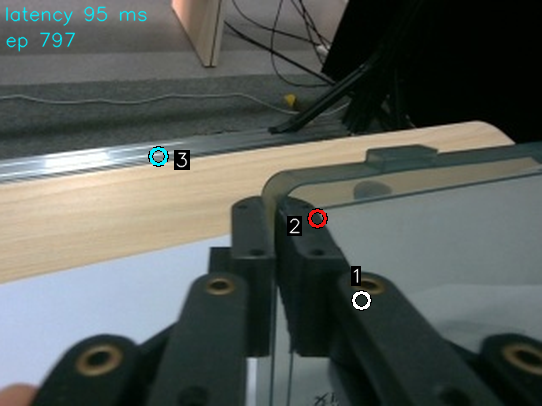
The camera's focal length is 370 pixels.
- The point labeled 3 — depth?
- about 118.0cm
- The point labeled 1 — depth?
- about 6.7cm
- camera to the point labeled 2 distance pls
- about 9.3cm
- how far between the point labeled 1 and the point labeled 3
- about 119.0cm
